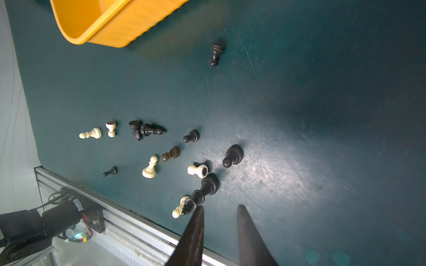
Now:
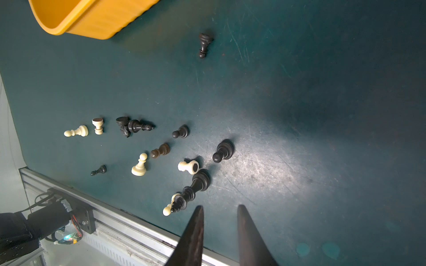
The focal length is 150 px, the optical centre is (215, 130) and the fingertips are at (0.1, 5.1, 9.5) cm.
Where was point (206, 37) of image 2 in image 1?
[217, 46]
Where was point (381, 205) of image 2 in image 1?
[392, 215]
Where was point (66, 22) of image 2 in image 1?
[88, 32]
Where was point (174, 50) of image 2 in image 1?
[186, 58]
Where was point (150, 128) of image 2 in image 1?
[161, 132]
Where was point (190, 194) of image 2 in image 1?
[199, 198]
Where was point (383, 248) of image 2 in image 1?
[395, 259]
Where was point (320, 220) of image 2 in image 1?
[329, 228]
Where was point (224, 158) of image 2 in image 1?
[233, 163]
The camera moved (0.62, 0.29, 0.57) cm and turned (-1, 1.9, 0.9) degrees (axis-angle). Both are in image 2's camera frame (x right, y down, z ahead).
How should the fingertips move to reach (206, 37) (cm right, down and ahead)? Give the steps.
Same point in image 1: (217, 46)
Lens distortion: small
Without the rotation = (217, 46) rotated by (1, -1.9, -0.9) degrees = (211, 43)
Disparity in y = 43 − 37 = 6 px, too small to triangulate
Depth ≈ 16.8 cm
Right of the camera ≈ -1.1 cm
Down from the camera ≈ -9.8 cm
Offset = (right, down, depth) − fingertips = (-1.1, -9.8, 16.8) − (0.1, 5.1, 9.5) = (-1.2, -14.9, 7.3) cm
Would the fingertips close on that exact spot? no
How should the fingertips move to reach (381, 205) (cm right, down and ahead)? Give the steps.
Same point in image 1: (392, 215)
Lens distortion: small
Without the rotation = (392, 215) rotated by (1, -1.9, -0.9) degrees = (380, 206)
Disparity in x = 380 − 381 = -1 px, too small to triangulate
Depth ≈ 13.9 cm
Right of the camera ≈ 15.4 cm
Down from the camera ≈ 6.6 cm
Offset = (right, down, depth) − fingertips = (15.4, 6.6, 13.9) − (0.1, 5.1, 9.5) = (15.3, 1.5, 4.4) cm
Would the fingertips close on that exact spot? no
